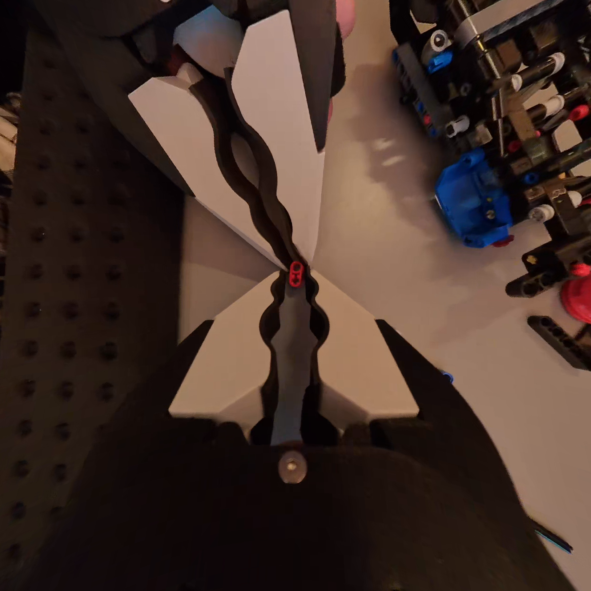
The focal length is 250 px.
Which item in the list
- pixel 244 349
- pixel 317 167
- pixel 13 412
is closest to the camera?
pixel 244 349

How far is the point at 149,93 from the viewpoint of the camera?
0.297 ft

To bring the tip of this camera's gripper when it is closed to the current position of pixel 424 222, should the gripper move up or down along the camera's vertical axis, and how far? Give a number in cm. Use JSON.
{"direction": "up", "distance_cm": 3.1}

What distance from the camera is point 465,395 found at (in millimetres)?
146

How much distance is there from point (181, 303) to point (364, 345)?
0.122m

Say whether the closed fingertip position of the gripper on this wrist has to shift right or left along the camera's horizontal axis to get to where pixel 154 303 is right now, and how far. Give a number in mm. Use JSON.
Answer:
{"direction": "left", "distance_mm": 82}

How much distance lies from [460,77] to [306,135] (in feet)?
0.257

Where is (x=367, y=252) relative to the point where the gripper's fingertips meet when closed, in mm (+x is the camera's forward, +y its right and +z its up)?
(2, 44, 12)

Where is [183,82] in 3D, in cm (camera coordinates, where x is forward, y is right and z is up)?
(9.4, -4.2, 8.1)

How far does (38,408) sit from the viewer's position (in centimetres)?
13.5

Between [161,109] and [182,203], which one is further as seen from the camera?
[182,203]

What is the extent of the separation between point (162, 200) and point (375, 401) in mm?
156

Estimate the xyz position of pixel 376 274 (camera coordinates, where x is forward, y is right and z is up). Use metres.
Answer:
(0.154, 0.050, 0.013)

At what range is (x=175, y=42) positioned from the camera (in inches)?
3.67

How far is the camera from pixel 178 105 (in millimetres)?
92

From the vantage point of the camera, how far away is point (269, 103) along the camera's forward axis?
0.090 meters

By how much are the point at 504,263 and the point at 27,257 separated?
0.279 metres

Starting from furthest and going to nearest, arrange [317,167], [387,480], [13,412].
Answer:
[13,412], [317,167], [387,480]

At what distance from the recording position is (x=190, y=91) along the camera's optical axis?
9.0 cm

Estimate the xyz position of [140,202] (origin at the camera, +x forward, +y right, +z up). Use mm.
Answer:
(143, -90, 54)

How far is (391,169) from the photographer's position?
0.158 metres

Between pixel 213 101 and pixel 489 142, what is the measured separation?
0.131m

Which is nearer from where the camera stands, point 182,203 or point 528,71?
point 528,71

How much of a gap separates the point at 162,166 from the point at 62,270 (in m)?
0.091

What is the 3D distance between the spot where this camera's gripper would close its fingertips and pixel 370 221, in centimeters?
5.7

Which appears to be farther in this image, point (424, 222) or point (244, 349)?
point (424, 222)

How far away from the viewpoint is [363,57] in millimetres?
163
